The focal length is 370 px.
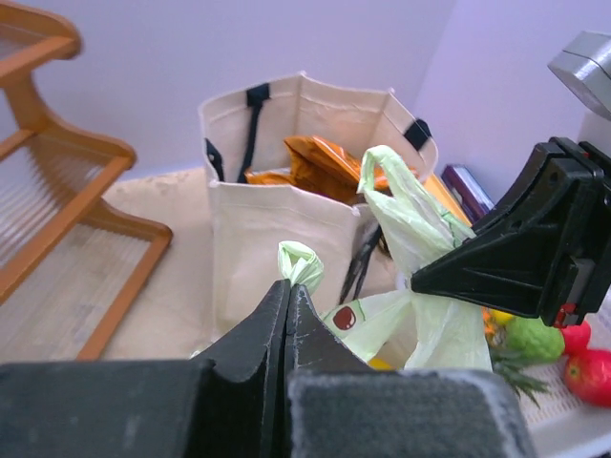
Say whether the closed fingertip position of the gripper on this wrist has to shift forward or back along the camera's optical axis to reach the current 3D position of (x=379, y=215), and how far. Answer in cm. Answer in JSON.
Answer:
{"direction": "forward", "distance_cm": 8.4}

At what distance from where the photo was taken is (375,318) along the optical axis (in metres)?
0.287

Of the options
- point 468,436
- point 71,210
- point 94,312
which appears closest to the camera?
point 468,436

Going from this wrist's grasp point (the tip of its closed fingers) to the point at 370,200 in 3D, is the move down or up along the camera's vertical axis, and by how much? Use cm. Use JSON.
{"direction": "up", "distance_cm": 4.3}

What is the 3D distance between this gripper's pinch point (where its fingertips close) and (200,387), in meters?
0.113

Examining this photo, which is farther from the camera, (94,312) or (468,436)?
(94,312)

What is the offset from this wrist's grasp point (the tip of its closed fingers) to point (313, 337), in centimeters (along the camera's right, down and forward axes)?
(0.9, 0.2, -5.7)

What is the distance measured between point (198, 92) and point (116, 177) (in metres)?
0.244

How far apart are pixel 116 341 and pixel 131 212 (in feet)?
0.765

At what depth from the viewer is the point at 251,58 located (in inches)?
24.71

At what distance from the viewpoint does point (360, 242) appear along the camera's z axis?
0.379 metres

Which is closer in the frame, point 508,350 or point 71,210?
point 71,210

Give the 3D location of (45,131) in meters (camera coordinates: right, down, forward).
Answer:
(-0.334, -0.127, 0.461)

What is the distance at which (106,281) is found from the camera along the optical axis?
517mm

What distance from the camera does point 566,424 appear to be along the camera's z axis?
1.619 feet

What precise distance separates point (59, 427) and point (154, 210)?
64.8 cm

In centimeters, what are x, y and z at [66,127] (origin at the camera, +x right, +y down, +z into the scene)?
(-30.3, -12.9, 45.4)

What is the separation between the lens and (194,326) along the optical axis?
1.637ft

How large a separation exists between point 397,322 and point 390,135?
12.94 inches

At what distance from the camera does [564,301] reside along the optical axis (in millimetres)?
215

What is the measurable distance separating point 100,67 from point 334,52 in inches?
15.99

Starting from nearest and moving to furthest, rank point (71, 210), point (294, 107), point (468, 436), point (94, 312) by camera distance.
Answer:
1. point (468, 436)
2. point (71, 210)
3. point (94, 312)
4. point (294, 107)

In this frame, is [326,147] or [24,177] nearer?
[326,147]

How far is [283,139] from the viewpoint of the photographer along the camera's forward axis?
58.2cm

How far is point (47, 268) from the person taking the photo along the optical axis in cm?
51.0

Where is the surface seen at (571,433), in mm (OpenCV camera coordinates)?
(317, 246, 449)

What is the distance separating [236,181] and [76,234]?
25.6cm
